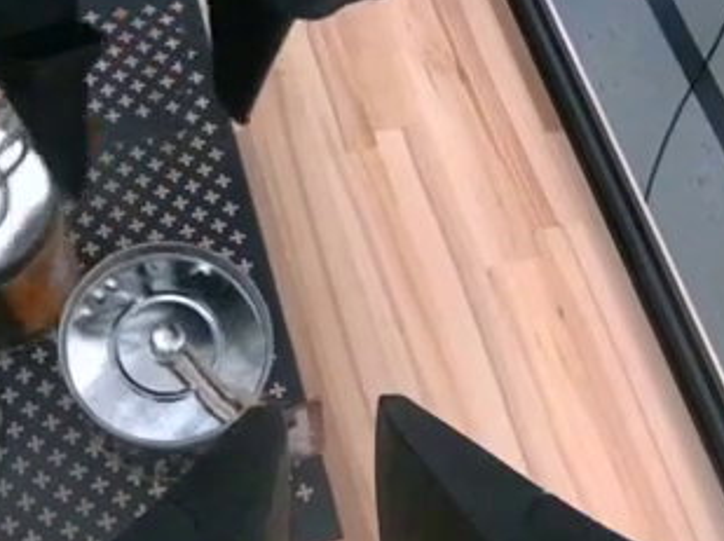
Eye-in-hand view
> What's the grasp width for the silver tin at (167, 331)?
Options: 3 cm | 12 cm | 5 cm | 8 cm
8 cm
